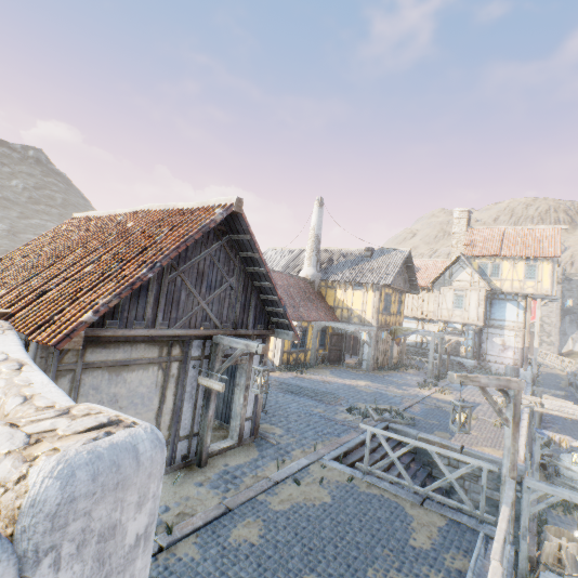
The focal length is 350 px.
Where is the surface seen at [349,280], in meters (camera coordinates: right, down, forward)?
(4.24, -0.62, 24.43)

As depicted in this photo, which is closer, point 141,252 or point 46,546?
point 46,546

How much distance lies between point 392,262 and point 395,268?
104 centimetres

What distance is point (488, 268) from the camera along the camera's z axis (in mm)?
29602

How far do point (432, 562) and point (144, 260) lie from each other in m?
7.09

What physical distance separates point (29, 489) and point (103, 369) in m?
5.61

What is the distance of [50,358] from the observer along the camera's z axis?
18.5ft

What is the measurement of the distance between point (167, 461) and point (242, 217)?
5.51 metres

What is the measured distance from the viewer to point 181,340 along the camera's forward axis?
7668mm

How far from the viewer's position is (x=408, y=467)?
38.5ft

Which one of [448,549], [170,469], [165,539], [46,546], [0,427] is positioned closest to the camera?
[46,546]

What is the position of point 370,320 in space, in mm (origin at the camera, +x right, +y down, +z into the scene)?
(5576, 2124, 23789)

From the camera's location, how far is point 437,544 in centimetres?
648

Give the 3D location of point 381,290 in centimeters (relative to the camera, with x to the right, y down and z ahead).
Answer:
(637, 6, 2389)

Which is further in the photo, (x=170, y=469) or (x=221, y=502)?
(x=170, y=469)

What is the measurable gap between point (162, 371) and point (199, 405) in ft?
4.74

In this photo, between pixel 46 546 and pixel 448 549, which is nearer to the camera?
pixel 46 546

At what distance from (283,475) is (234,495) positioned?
1392 mm

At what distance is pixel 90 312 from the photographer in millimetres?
5224

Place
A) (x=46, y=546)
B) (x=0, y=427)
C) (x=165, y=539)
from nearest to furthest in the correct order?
(x=46, y=546) < (x=0, y=427) < (x=165, y=539)

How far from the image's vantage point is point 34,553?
130cm

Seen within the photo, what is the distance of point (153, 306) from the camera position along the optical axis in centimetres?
673

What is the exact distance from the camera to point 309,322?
73.6ft
